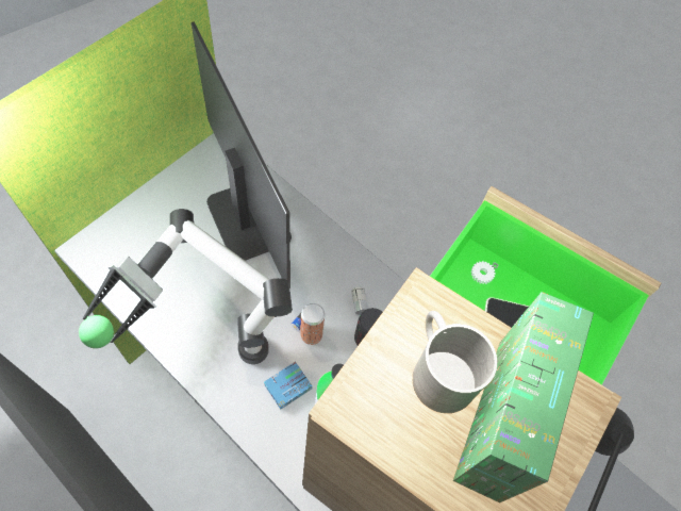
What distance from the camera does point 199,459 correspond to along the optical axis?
7.350 ft

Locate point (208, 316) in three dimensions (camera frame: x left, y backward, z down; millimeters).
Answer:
(323, -1541, 149)

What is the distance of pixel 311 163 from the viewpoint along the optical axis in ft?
9.434

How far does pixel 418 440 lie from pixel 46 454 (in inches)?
29.94

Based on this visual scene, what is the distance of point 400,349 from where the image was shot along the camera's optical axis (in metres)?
0.882

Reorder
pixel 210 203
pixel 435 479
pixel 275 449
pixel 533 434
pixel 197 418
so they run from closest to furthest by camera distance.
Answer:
1. pixel 533 434
2. pixel 435 479
3. pixel 275 449
4. pixel 210 203
5. pixel 197 418

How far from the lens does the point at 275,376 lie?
4.779 ft

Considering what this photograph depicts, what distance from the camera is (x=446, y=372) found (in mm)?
867

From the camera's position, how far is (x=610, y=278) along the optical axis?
1.004 m

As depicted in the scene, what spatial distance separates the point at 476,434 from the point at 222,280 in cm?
94.5

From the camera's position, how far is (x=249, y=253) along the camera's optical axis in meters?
1.618

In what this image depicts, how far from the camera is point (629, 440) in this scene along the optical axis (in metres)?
1.195

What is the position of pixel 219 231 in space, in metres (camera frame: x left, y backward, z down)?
(0.314, -1.644, -0.062)

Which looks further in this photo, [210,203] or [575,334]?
[210,203]

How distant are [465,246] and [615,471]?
69.3cm

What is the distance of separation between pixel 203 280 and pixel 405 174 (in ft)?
4.941

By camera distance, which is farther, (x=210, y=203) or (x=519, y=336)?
(x=210, y=203)
